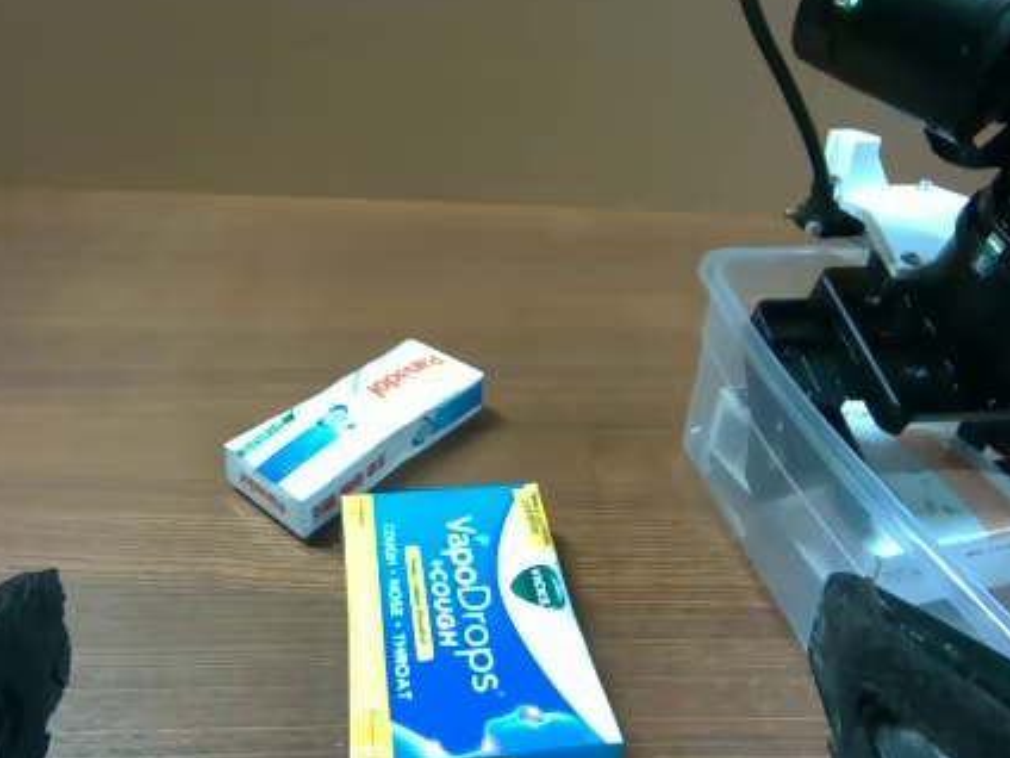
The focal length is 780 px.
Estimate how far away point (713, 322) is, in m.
0.32
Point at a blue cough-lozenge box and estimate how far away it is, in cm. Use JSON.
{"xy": [472, 673], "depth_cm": 24.1}
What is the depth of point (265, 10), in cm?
54.0
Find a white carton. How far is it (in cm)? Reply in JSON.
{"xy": [329, 446], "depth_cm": 32.8}
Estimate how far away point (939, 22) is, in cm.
20.5
